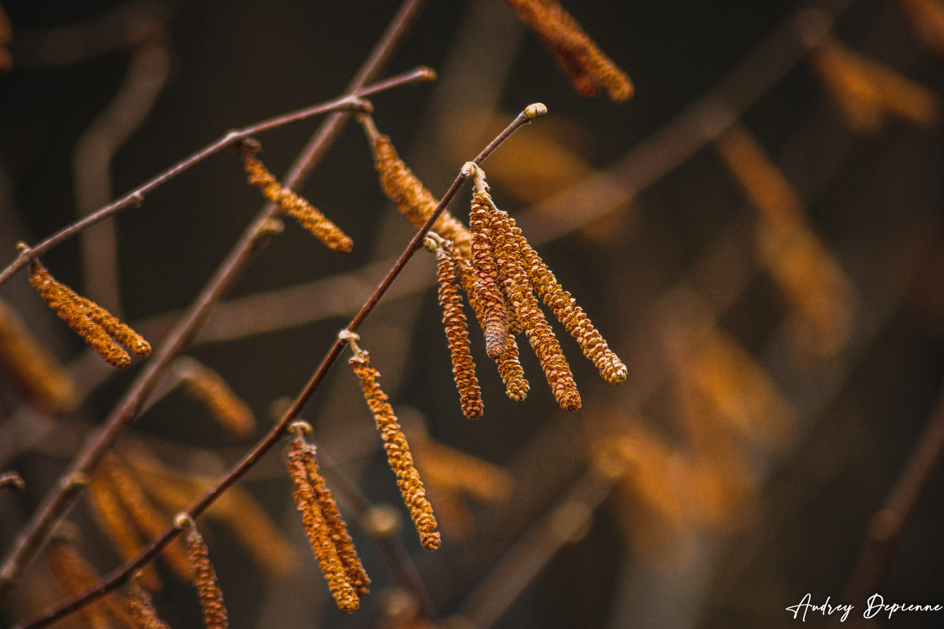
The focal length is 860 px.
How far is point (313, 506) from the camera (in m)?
0.182
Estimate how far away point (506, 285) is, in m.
0.162
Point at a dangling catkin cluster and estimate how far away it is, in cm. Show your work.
Location: (396, 453)
Endpoints: (355, 349), (434, 549)
Size in the image = √((434 - 355)² + (549 - 349)²) = 215 px
True size ≈ 4.3 cm
Distance from the camera = focal length × true size / size in the image = 860 × 4.3 / 215 = 17.2 cm
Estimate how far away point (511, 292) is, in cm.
16.1
